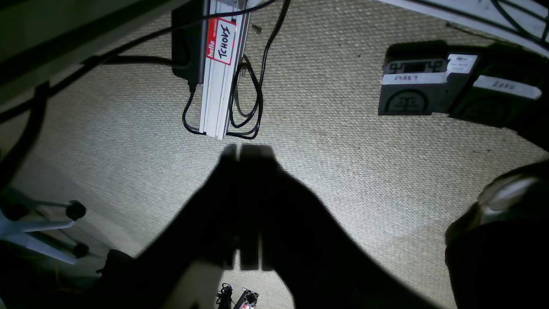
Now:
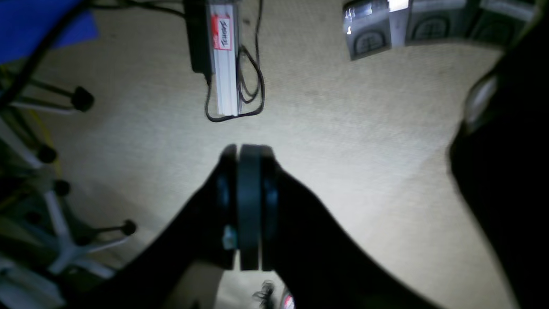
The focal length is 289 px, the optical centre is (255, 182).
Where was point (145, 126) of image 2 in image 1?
[103, 113]
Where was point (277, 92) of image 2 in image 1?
[277, 120]
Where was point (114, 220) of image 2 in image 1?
[57, 198]
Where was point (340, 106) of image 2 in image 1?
[348, 154]
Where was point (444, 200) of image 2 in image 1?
[425, 262]
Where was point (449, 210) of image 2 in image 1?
[426, 271]
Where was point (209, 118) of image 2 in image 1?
[186, 126]
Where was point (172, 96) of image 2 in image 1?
[141, 88]
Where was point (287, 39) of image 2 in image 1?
[305, 65]
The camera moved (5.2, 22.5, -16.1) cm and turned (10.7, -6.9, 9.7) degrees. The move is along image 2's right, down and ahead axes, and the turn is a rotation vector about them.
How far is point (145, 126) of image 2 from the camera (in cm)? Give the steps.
Same point in image 1: (103, 113)
Lens distortion: small
Corrected for the turn = (103, 113) rotated by (-10.7, 6.9, -9.7) degrees = (143, 192)
Shift in y = 192 - 126 = 66 px
Pixels from centre = 192 - 182 = 10 px
Depth = (focal length * move down - pixels from centre * move ahead) / shift = (289 * 22.5 - 10 * (-16.1)) / 66 = (6502.5 - (-161)) / 66 = 6663.5 / 66 = 101.0 cm
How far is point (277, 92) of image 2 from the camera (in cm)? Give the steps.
Same point in image 1: (277, 120)
Lens distortion: small
Corrected for the turn = (277, 120) rotated by (-10.7, 6.9, -9.7) degrees = (305, 169)
Shift in y = 169 - 92 = 77 px
Pixels from centre = 169 - 182 = -13 px
Depth = (focal length * move down - pixels from centre * move ahead) / shift = (289 * 22.5 - (-13) * (-16.1)) / 77 = (6502.5 - 209.3) / 77 = 6293.2 / 77 = 81.7 cm
